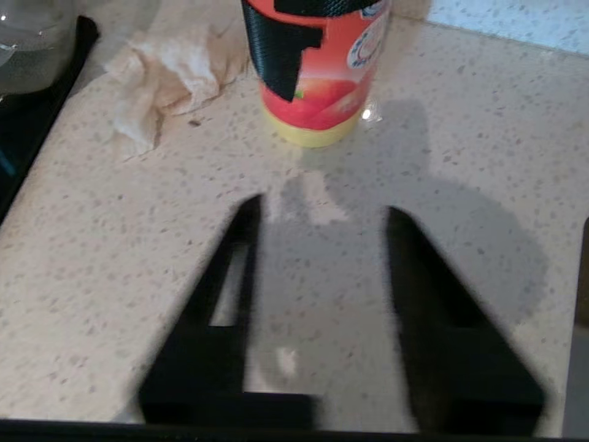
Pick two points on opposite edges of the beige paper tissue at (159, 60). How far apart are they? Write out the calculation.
Real size ≈ 4.9 cm
Edges: (137, 33), (198, 108)
Size in pixels = √((198 − 137)² + (108 − 33)²) = 97 px
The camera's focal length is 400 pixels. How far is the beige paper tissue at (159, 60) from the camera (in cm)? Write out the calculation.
Depth = focal length × real size ÷ size in pixels = 400 × 4.9 ÷ 97 = 20.2 cm
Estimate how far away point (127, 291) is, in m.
0.186
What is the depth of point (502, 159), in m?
0.199
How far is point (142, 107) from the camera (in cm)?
20.4
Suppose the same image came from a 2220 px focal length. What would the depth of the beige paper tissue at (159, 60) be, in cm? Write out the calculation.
Depth = focal length × real size ÷ size in pixels = 2220 × 4.9 ÷ 97 = 112.1 cm
